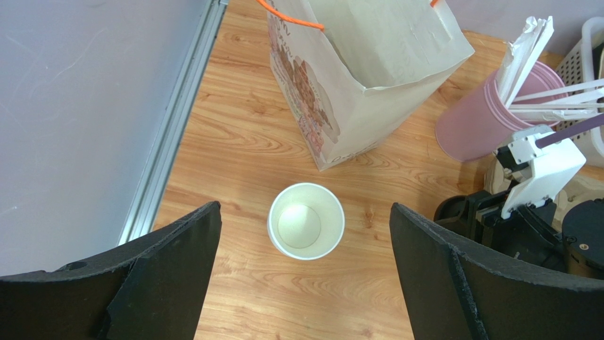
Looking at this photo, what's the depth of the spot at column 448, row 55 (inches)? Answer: About 11.5 in.
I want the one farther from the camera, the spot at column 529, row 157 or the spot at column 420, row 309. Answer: The spot at column 529, row 157.
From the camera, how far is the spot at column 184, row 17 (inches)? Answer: About 21.0 in.
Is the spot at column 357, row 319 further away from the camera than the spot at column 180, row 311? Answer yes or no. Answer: Yes.
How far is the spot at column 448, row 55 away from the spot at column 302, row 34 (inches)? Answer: About 5.6 in.
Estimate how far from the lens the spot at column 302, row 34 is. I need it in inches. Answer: About 11.9 in.
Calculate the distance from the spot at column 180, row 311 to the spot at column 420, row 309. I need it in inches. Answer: About 3.3 in.
